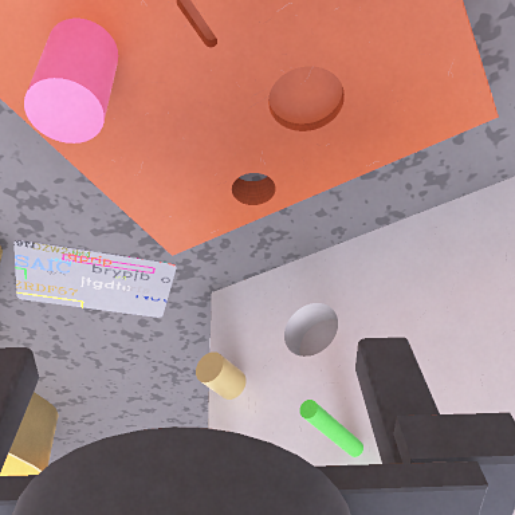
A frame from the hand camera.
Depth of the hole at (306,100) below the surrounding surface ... 5 mm
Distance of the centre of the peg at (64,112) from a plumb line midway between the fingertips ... 47 mm
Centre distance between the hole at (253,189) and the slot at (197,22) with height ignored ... 80 mm
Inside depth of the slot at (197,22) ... 5 mm
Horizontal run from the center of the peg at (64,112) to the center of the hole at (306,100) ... 83 mm
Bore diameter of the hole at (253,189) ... 20 mm
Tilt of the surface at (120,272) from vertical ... 90 degrees
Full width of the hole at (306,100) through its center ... 29 mm
